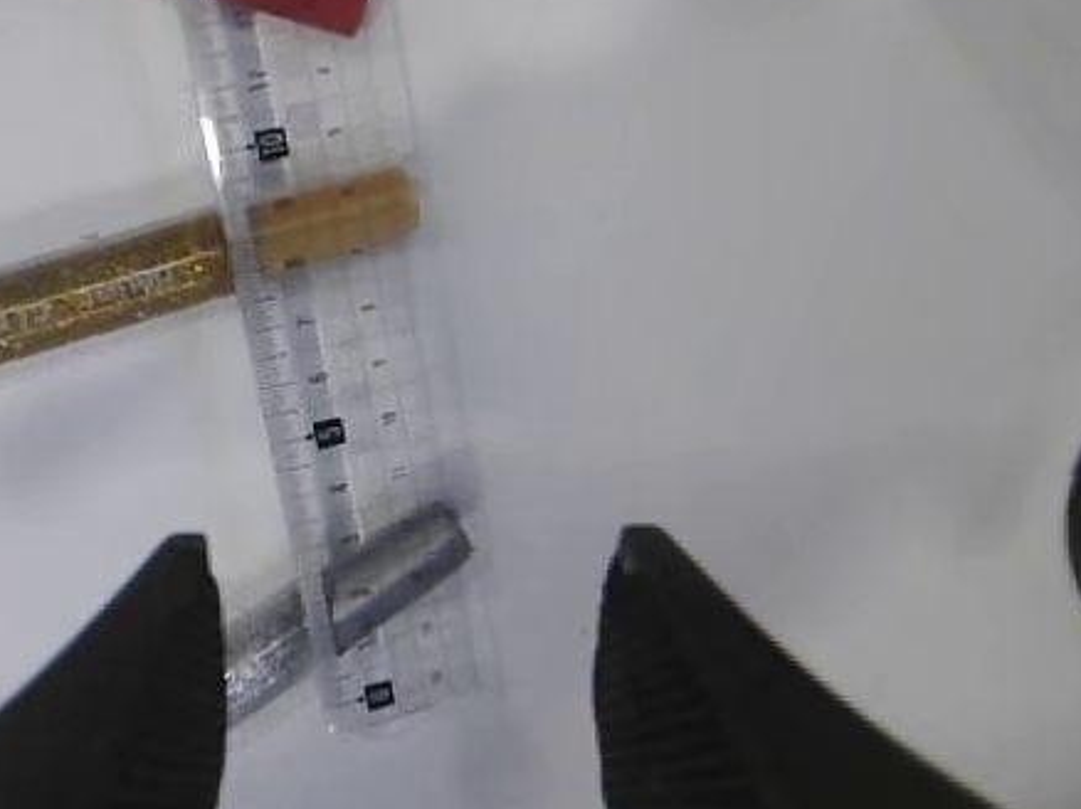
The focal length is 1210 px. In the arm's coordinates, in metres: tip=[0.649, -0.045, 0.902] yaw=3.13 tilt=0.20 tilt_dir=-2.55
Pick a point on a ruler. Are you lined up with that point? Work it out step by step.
Ruler: pixel (302, 109)
Going straight down, the gripper lands at: (303, 276)
Offset right in the picture: about 0.001 m
Offset up in the picture: about 0.029 m
Picture right, in the arm's axes = (cos(yaw), sin(yaw)) = (cos(3.13), sin(3.13)) = (-1.000, 0.012)
Picture up, in the arm's axes = (-sin(yaw), cos(yaw)) = (-0.012, -1.000)
Move = offset right * picture right + offset up * picture up = 0.001 * (-1.000, 0.012) + 0.029 * (-0.012, -1.000) = (-0.001, -0.029) m
Goal = tip + move = (0.649, -0.045) + (-0.001, -0.029) = (0.648, -0.074) m
Distance to move = sqrt((-0.001)^2 + (-0.029)^2) = 0.029 m
Lined up (within 0.02 m)? 0.029 >= 0.02, so no
